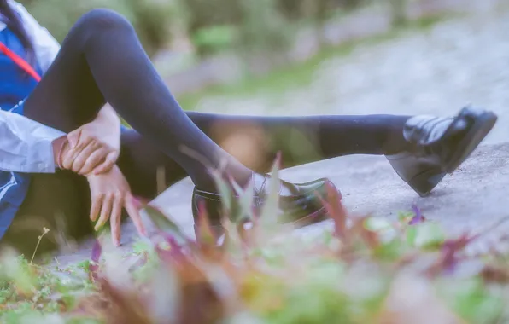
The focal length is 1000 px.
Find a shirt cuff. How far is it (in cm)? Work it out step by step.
Pixel: (43, 153)
Opposite edges: (37, 172), (54, 130)
Apparent size = √((54 − 37)² + (172 − 130)²) = 45 px
Real size ≈ 7.8 cm
Depth = focal length × real size / apparent size = 1000 × 7.8 / 45 = 173.3 cm
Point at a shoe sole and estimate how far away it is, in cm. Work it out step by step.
Pixel: (457, 156)
Opposite edges: (417, 192), (496, 116)
Apparent size = √((496 − 417)² + (192 − 116)²) = 110 px
Real size ≈ 17.8 cm
Depth = focal length × real size / apparent size = 1000 × 17.8 / 110 = 161.8 cm
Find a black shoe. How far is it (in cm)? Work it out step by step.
Pixel: (290, 202)
Opposite edges: (193, 209), (340, 195)
Apparent size = √((340 − 193)² + (209 − 195)²) = 148 px
Real size ≈ 24.4 cm
Depth = focal length × real size / apparent size = 1000 × 24.4 / 148 = 164.9 cm
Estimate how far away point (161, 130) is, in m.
1.636
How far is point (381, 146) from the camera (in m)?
1.751
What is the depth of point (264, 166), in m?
1.817
